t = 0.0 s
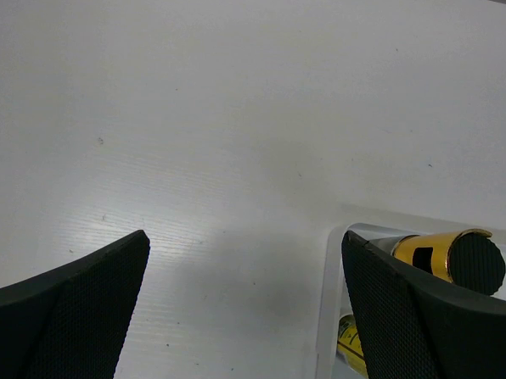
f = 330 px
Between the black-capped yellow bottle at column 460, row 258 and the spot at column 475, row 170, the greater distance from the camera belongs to the spot at column 475, row 170.
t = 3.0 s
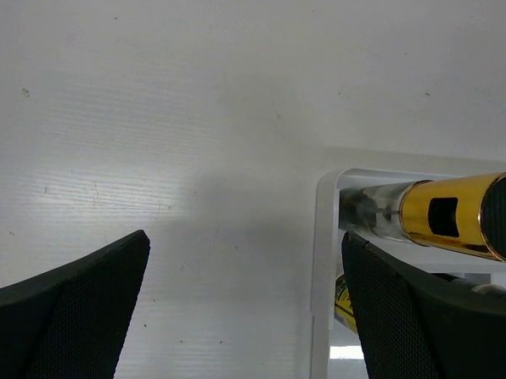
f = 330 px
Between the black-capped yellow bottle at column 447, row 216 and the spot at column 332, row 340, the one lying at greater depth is the spot at column 332, row 340.
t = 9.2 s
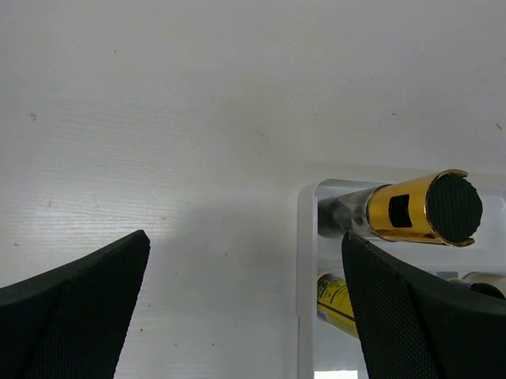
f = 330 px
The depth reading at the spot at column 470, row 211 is seven inches.
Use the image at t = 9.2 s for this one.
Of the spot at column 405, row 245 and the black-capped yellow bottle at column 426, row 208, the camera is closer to the black-capped yellow bottle at column 426, row 208.
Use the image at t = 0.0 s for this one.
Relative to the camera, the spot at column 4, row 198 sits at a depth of thirteen inches.
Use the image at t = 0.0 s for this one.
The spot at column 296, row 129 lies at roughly fifteen inches from the camera.
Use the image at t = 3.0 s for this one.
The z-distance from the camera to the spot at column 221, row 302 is twelve inches.
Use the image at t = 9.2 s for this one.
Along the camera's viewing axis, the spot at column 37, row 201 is twelve inches out.
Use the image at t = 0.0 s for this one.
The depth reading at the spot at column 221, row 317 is thirteen inches.
